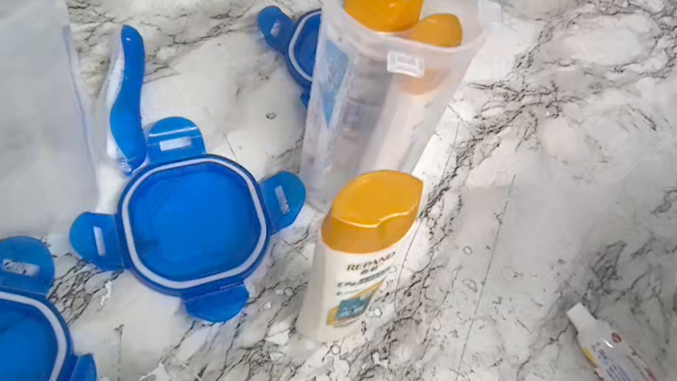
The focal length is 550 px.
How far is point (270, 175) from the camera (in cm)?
34.3
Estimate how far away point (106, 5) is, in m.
0.383
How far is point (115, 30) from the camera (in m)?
0.371
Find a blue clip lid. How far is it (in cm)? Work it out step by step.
Position in the image: (192, 228)
Endpoints: (151, 286), (218, 156)
Size in the image = sqrt((218 - 151)^2 + (286 - 156)^2) = 146 px
Physical size ≈ 8.3 cm
Depth = focal length * physical size / size in the image = 550 * 8.3 / 146 = 31.3 cm
